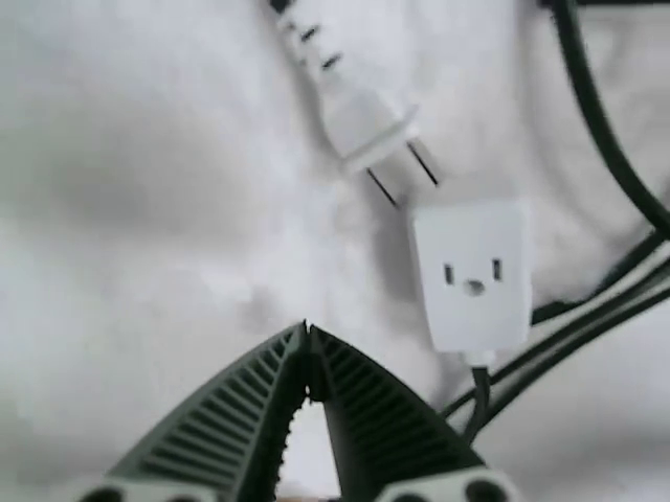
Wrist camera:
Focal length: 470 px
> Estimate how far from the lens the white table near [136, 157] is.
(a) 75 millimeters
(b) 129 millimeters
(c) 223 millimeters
(b) 129 millimeters
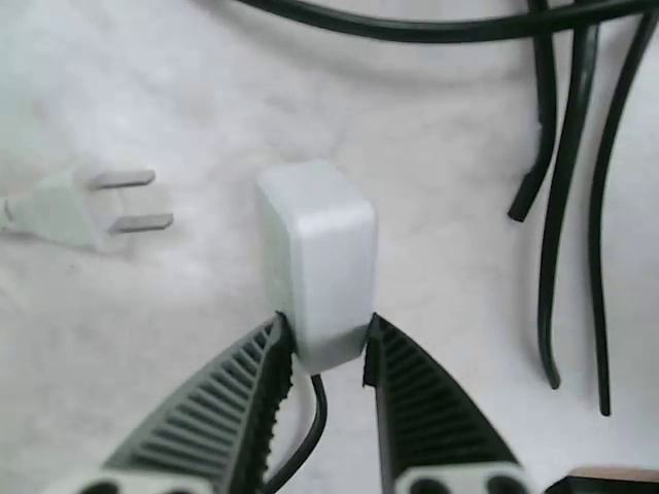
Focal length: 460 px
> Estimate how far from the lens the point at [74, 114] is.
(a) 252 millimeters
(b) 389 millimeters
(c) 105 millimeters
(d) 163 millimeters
(c) 105 millimeters
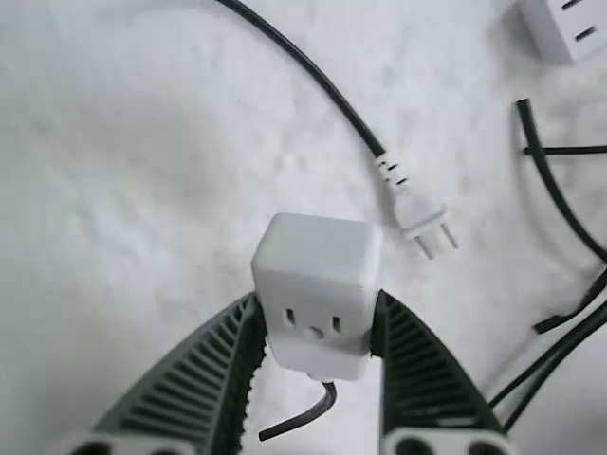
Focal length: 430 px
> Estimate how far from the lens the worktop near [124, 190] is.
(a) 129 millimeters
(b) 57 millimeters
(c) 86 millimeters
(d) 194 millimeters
(d) 194 millimeters
